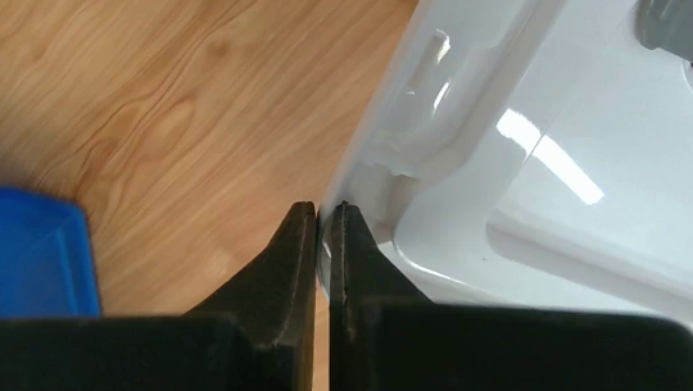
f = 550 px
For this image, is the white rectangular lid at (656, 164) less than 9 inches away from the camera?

yes

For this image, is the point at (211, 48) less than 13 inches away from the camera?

yes

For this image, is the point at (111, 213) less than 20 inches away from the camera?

yes

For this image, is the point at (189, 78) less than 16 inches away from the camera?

yes

